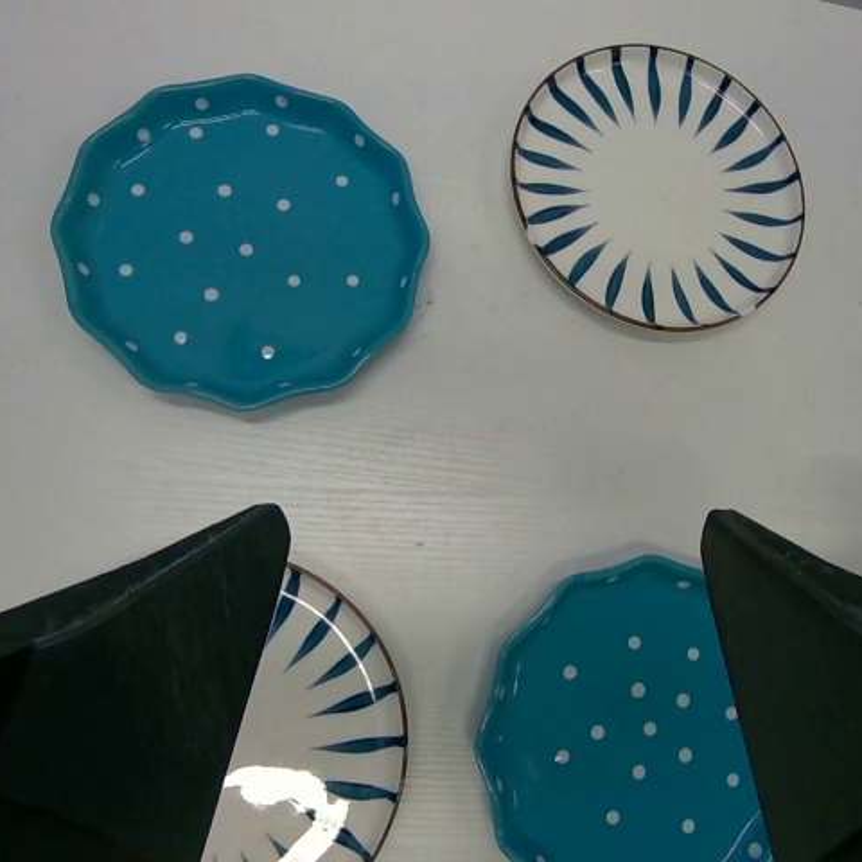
Operator: Does the left side of the frame lie nearer to the teal plate @ <609, 746> than the right side does?
Robot: No.
Operator: If you stood beside the camera facing the same way as the lens, which side is the teal plate @ <609, 746> on, right or left?
Robot: Right.
